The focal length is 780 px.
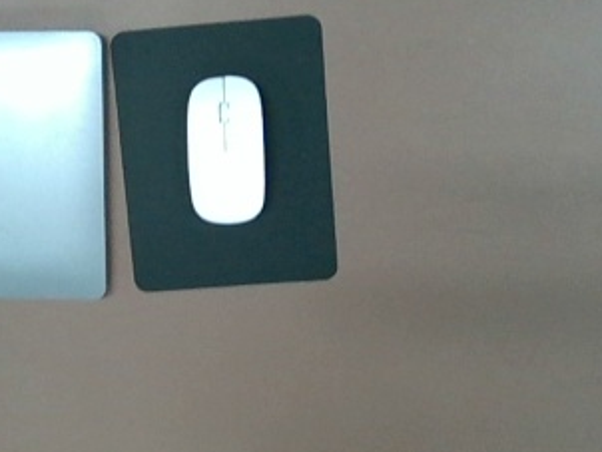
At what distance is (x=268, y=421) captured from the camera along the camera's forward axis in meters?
0.647

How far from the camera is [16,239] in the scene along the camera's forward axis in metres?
0.606

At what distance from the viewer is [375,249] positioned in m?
0.626

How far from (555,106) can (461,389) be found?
239mm

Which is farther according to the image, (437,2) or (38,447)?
(38,447)

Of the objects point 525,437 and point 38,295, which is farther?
point 525,437

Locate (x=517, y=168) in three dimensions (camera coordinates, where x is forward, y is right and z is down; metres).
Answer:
(0.620, 0.168, -0.046)

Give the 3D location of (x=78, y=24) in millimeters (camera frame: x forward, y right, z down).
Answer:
(586, -173, -157)

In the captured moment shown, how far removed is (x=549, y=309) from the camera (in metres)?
0.640

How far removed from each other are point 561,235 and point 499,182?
0.066m

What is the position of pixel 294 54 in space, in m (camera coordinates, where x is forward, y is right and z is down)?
(0.598, -0.006, -0.133)

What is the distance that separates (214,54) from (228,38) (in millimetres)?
16

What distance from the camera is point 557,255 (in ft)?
2.078

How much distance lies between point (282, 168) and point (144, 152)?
0.360ft

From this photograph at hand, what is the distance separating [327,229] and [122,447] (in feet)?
0.827

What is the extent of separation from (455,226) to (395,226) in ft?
0.155

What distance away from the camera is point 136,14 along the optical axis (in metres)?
0.587

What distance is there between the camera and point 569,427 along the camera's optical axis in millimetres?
658

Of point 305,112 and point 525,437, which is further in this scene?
point 525,437

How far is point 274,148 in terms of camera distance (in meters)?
0.609

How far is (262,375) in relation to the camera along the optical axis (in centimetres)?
64.0
